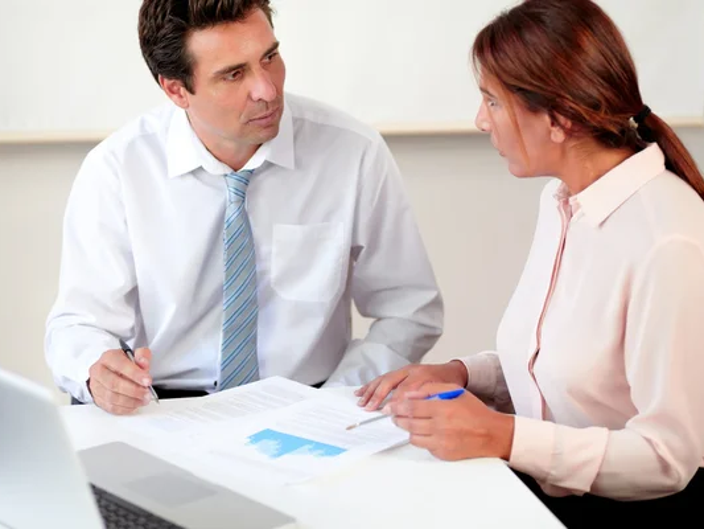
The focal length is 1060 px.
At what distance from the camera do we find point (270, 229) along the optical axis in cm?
211

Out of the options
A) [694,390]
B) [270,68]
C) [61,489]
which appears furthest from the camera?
[270,68]

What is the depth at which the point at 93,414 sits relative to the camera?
5.29ft

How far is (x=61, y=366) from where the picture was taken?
1888mm

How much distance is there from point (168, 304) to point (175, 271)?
7cm

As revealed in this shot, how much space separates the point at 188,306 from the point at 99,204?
0.27m

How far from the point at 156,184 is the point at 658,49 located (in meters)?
1.47

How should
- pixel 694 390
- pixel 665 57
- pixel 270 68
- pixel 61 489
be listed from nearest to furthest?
pixel 61 489 < pixel 694 390 < pixel 270 68 < pixel 665 57

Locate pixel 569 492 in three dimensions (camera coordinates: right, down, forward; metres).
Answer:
(0.30, 0.32, 1.48)

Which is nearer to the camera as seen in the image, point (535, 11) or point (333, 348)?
point (535, 11)

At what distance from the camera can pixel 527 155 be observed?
1.57m

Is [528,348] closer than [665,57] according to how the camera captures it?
Yes

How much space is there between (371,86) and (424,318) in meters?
0.91

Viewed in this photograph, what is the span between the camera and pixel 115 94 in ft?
9.31

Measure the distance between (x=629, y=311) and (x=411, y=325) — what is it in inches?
31.6

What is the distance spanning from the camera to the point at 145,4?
2066 millimetres

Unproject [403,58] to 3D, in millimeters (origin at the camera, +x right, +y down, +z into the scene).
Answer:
(138, -552, 2860)

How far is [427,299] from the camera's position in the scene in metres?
2.19

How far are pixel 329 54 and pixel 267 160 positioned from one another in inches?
32.8

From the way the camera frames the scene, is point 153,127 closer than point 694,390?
No

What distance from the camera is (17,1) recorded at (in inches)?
110

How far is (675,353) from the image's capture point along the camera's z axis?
135 centimetres

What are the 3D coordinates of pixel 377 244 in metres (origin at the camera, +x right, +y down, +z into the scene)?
(0.05, -0.04, 2.19)
